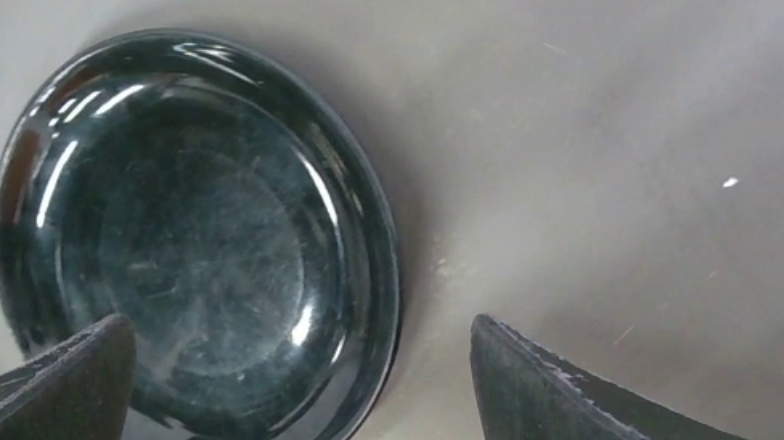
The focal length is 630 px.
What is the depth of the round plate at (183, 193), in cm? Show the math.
Real span ≈ 14.6 cm
Opposite edges: (46, 84), (355, 430)
Apparent span = √((355 - 46)² + (430 - 84)²) = 464 px
Depth = focal length × real span / apparent span = 630 × 14.6 / 464 = 19.8 cm
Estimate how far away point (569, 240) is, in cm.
16.9
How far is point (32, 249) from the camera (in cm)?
22.0
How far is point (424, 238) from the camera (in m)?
0.18
